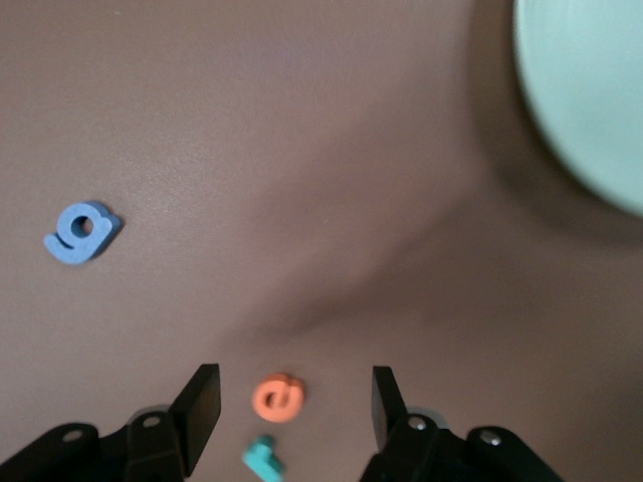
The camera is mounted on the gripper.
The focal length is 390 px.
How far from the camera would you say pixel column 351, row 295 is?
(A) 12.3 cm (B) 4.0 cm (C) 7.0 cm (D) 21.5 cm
D

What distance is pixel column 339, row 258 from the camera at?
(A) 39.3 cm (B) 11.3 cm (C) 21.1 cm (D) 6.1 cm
C

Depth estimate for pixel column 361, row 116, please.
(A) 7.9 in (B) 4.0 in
A

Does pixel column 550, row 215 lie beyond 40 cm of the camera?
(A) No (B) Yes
A

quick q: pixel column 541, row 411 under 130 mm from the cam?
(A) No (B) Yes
A

